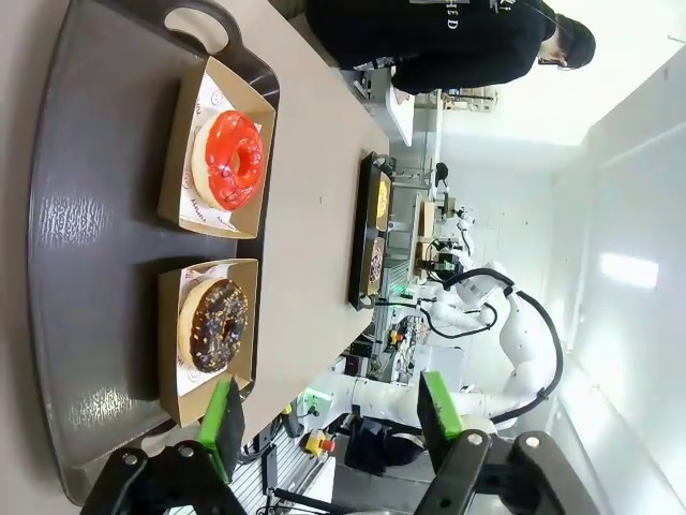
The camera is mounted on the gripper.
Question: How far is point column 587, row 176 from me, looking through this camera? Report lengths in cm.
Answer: That's 355.3 cm.

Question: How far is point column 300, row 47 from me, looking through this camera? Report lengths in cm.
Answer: That's 50.7 cm.

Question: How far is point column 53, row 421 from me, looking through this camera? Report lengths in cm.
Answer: That's 20.3 cm.

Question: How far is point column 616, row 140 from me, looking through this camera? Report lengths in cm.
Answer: That's 288.6 cm.

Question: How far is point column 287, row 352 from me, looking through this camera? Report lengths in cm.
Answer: That's 61.0 cm.

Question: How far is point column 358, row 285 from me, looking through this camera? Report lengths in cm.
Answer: That's 91.4 cm.

